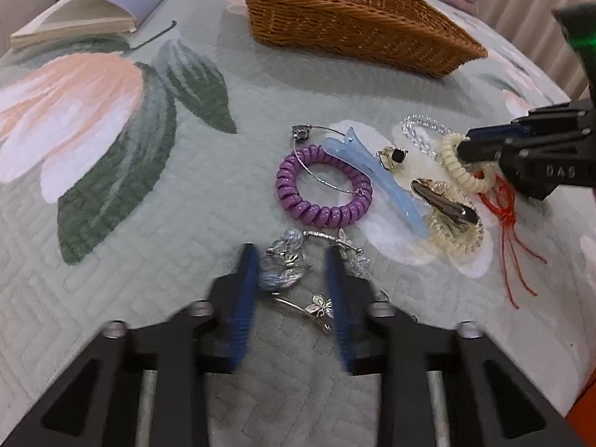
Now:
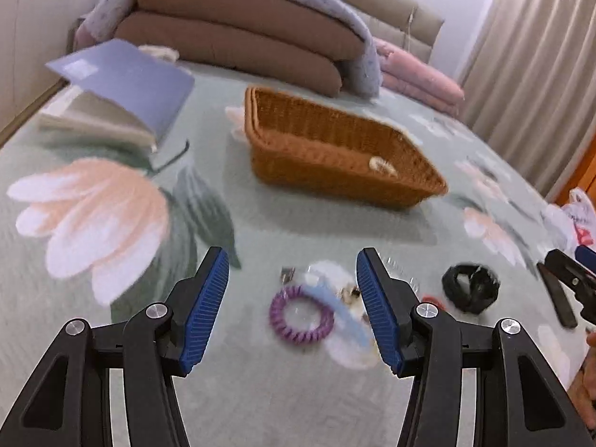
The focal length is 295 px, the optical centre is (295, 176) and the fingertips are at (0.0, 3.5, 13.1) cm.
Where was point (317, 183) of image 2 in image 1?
[332, 42]
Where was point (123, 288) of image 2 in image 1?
[77, 176]
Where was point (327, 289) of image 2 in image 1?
[358, 145]
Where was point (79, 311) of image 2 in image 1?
[22, 216]
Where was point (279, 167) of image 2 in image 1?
[282, 19]
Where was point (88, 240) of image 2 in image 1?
[45, 132]
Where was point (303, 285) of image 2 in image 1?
[324, 145]
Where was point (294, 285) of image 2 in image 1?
[312, 145]
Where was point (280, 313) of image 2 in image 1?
[293, 183]
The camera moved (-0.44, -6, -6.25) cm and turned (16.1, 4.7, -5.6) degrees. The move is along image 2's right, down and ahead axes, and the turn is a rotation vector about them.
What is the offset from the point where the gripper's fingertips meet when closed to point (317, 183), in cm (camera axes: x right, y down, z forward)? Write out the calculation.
Same point in image 1: (332, 42)
Lens distortion: too large to triangulate
Depth ≈ 35.4 cm
Right of the camera = (x - centre x) · depth / focal length = (317 - 295) · 35.4 / 295 = 2.6 cm
Down from the camera = (y - centre y) · depth / focal length = (183 - 176) · 35.4 / 295 = 0.8 cm
Offset = (right, down, depth) - fingertips = (2.6, 0.8, 35.4) - (0.0, 3.5, 13.1) = (2.6, -2.7, 22.3) cm
Between the fingers? no
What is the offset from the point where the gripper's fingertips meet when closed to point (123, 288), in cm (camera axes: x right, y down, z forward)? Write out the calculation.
Same point in image 1: (77, 176)
Lens distortion: large, but it has little effect on this depth
Corrected for the turn = (77, 176) rotated by (-16.1, -4.7, 5.6) degrees = (26, 239)
Shift in x = 26 - 123 = -97 px
Pixels from centre = 26 - 295 = -269 px
Depth = (focal length · move right - pixels from centre · move ahead) / shift = (295 · (-0.44) - (-269) · (-6.25)) / (-97) = (-129.8 - 1681.25) / (-97) = -1811.05 / (-97) = 18.7 cm
Right of the camera ≈ -13.2 cm
Down from the camera ≈ 8.6 cm
Offset = (right, down, depth) - fingertips = (-13.2, 8.6, 18.7) - (0.0, 3.5, 13.1) = (-13.2, 5.1, 5.6) cm
Between the fingers? no
